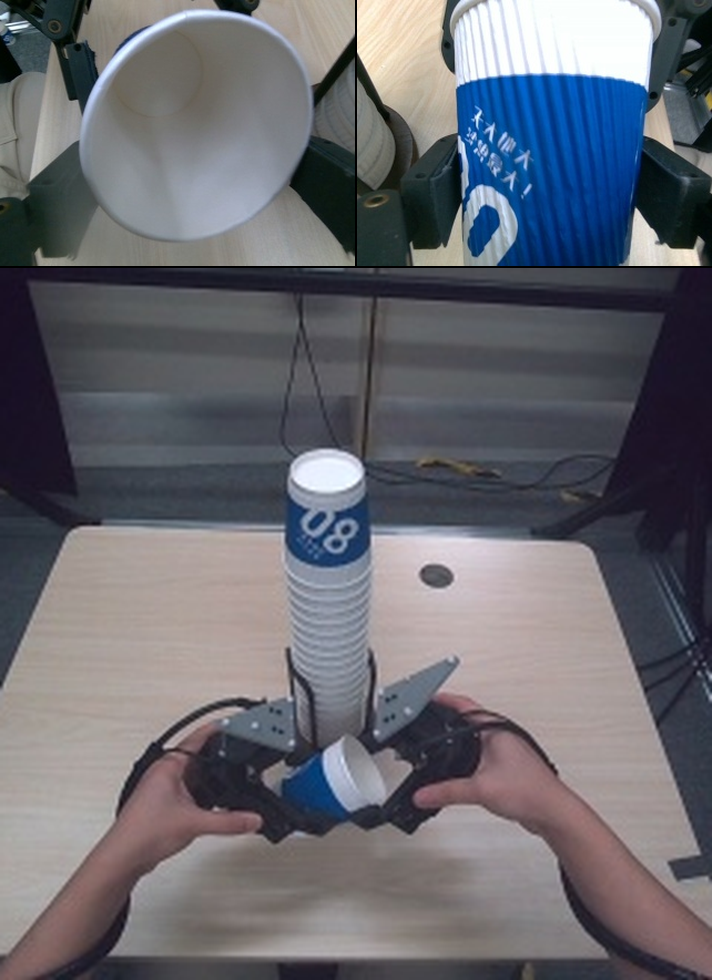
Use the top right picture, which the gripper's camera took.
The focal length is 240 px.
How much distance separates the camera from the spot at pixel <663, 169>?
72 millimetres

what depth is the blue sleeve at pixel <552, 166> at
58 millimetres

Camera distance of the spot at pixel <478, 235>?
67 millimetres

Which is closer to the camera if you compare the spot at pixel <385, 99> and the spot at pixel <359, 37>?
the spot at pixel <385, 99>

